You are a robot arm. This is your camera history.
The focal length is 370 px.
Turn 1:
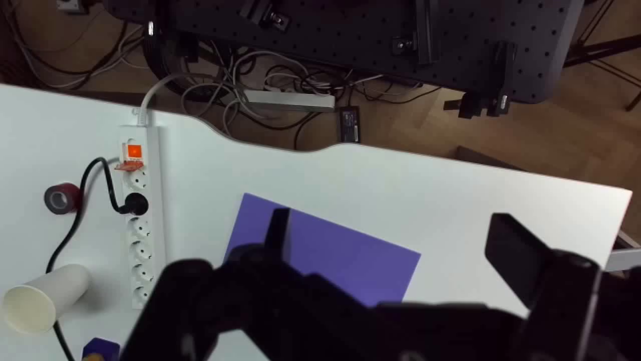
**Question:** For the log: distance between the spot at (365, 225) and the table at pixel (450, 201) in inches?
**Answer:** 5.9

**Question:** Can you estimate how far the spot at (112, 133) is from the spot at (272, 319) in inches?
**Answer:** 25.2

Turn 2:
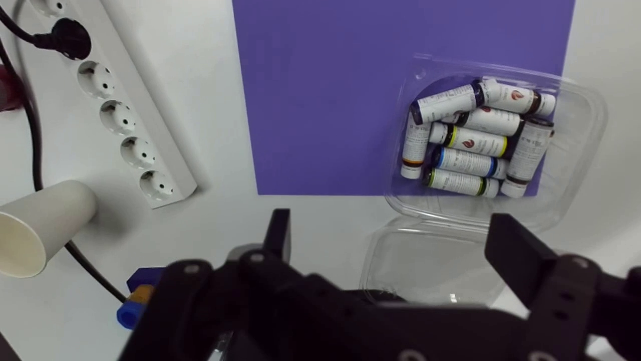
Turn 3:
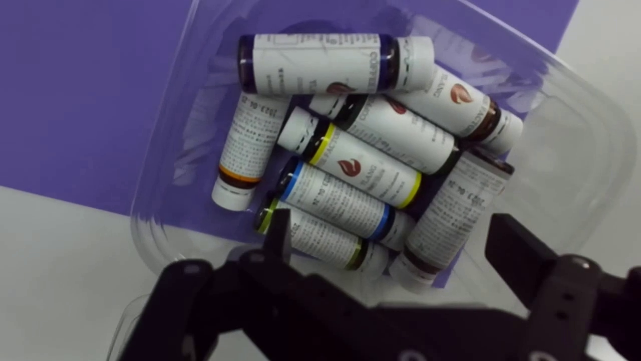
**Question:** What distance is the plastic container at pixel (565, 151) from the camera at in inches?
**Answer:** 8.1

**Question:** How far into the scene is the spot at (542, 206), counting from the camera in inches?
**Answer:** 8.6

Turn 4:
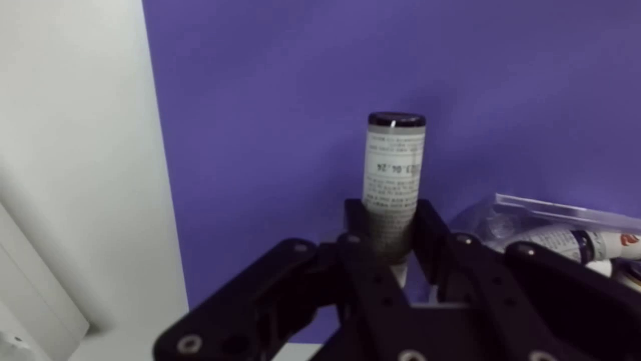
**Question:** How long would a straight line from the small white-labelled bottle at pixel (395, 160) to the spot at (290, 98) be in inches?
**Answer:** 3.2

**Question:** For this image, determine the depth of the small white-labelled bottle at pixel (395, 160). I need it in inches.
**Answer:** 5.8

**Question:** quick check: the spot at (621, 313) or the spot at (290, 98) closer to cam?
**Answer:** spot at (621, 313)

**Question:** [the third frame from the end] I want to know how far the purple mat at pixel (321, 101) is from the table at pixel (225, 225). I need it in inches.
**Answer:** 8.2

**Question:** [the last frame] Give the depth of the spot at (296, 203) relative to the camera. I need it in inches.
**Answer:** 9.0

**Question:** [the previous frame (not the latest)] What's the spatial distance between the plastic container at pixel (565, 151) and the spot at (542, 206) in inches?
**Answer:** 1.4

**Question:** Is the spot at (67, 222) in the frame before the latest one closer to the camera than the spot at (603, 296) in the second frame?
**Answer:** no

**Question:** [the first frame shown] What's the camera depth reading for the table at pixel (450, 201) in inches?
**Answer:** 24.7

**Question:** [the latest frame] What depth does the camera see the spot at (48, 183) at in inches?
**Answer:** 9.0

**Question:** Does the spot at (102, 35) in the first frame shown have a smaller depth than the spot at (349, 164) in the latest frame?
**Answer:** no

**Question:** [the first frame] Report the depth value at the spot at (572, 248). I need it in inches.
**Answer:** 25.0

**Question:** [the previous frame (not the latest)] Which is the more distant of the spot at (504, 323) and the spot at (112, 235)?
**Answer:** spot at (112, 235)

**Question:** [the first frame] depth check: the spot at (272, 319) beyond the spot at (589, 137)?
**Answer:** no

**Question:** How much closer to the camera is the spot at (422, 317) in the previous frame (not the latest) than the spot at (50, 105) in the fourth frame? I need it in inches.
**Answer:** 4.5

